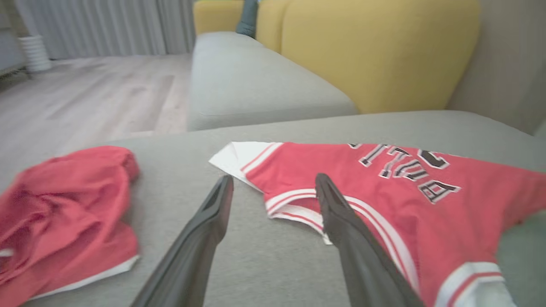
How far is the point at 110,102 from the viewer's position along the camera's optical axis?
151.5 centimetres

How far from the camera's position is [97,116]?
1318 millimetres

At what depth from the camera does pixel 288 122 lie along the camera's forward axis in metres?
0.47

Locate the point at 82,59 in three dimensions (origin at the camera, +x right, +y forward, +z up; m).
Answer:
(-2.643, 2.753, 1.429)

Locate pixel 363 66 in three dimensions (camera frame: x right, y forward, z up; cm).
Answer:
(31.4, 71.2, 33.4)

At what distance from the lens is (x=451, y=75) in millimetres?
647

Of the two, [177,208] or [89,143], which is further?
[89,143]

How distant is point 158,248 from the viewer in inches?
8.32

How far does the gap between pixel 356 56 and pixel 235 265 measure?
2.625ft

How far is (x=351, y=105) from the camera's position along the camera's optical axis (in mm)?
726

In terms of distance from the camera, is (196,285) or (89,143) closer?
(196,285)

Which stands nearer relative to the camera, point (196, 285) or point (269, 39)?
point (196, 285)

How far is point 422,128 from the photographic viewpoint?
44.6 cm

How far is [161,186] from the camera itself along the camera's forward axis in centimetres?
28.3

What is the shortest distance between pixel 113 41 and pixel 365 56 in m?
3.71

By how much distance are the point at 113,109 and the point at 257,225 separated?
1.67m

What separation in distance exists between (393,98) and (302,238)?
2.084 ft

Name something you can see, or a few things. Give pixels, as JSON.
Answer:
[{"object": "crumpled red mesh garment", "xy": [64, 213]}]
